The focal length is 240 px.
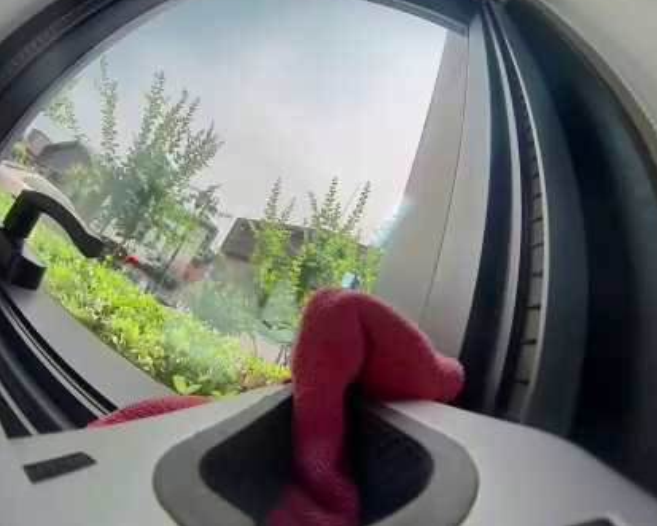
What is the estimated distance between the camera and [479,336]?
9.6 cm

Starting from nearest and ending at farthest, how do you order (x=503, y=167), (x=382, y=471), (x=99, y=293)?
(x=382, y=471) < (x=503, y=167) < (x=99, y=293)

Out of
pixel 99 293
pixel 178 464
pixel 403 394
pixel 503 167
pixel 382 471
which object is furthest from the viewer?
pixel 99 293

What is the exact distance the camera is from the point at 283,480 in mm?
76

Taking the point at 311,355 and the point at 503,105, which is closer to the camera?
the point at 311,355

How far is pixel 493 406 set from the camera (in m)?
0.074

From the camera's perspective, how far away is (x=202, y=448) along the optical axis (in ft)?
0.156

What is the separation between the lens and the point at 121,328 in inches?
17.25

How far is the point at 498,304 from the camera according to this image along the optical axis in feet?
0.318

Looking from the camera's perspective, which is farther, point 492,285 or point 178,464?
point 492,285

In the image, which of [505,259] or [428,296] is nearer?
[505,259]

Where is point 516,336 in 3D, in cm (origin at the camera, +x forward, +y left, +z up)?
(8.2, -7.7, -2.9)

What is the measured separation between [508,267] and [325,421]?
107 millimetres

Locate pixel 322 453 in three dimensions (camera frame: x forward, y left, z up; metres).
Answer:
(0.077, 0.002, -0.074)

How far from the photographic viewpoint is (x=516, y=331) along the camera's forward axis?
8.3 cm

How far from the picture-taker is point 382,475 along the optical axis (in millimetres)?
68

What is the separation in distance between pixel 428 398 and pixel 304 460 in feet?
0.184

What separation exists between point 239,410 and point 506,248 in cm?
13.9

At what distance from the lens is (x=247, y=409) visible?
7.3 cm

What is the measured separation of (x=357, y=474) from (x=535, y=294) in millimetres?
104

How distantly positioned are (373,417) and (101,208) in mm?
3619

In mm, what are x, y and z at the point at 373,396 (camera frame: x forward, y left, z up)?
(89, -18, -54)

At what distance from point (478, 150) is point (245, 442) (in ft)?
0.731
